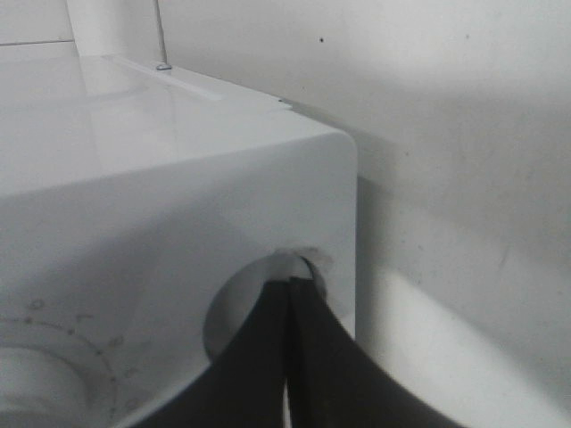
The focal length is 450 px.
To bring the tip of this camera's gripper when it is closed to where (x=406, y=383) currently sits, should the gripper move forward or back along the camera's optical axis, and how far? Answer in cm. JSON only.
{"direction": "forward", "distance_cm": 2.6}

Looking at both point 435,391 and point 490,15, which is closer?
point 490,15

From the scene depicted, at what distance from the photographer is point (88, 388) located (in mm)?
96

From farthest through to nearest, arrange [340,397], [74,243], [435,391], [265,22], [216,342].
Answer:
[265,22] > [435,391] > [216,342] > [74,243] > [340,397]

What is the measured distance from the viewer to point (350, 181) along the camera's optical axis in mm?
116

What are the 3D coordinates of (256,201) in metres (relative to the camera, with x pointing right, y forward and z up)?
(-0.007, 0.104, -0.001)

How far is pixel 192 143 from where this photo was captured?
10.5 centimetres

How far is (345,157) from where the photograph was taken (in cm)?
11.3

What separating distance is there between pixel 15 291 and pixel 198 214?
37 mm

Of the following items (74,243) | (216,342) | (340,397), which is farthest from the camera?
(216,342)

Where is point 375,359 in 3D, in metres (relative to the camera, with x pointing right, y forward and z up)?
(0.032, 0.159, -0.058)

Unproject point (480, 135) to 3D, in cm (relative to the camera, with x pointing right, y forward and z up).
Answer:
(4.4, 10.1, 1.4)

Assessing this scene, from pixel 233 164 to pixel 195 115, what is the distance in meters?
0.042

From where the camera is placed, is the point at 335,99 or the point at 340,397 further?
the point at 335,99

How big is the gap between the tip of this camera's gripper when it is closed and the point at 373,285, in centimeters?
4.3

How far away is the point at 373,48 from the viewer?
0.415 feet

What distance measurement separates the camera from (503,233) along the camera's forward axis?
0.100 m

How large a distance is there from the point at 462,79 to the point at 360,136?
43 mm

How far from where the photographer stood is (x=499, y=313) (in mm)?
107

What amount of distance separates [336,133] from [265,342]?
2.11 inches

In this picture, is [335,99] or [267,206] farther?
[335,99]

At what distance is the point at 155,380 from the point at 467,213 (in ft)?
0.275

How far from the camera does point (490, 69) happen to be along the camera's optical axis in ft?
0.311

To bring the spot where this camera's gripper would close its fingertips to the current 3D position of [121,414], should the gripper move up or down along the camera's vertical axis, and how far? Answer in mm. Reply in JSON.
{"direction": "down", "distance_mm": 18}

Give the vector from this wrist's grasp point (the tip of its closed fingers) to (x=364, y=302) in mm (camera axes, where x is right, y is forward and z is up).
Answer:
(28, 38, -6)

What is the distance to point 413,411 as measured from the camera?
6.3 cm

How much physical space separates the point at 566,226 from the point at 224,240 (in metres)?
0.070
